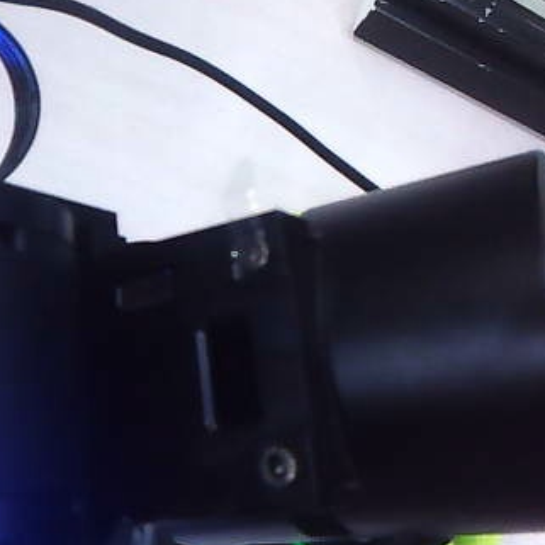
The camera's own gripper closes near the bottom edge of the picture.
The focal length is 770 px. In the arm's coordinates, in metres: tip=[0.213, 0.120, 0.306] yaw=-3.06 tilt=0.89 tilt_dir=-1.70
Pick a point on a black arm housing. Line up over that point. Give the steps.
Black arm housing: at (168, 369)
Where the gripper would land: (118, 522)
Gap right in the image ≈ 0.006 m
Gap up in the image ≈ 0.022 m
Image right, in the arm's axes = (cos(yaw), sin(yaw)) = (cos(-3.06), sin(-3.06)) = (-0.997, -0.082)
Image up, in the arm's axes = (-sin(yaw), cos(yaw)) = (0.082, -0.997)
Move = gap right · image right + gap up · image up = 0.006 · (-0.997, -0.082) + 0.022 · (0.082, -0.997) = (-0.004, -0.022) m
New position = tip + move = (0.213, 0.120) + (-0.004, -0.022) = (0.209, 0.098) m
Distance to move = √((-0.004)² + (-0.022)²) = 0.022 m
Lined up before the move (within 0.02 m)? 0.022 ≥ 0.02, so no
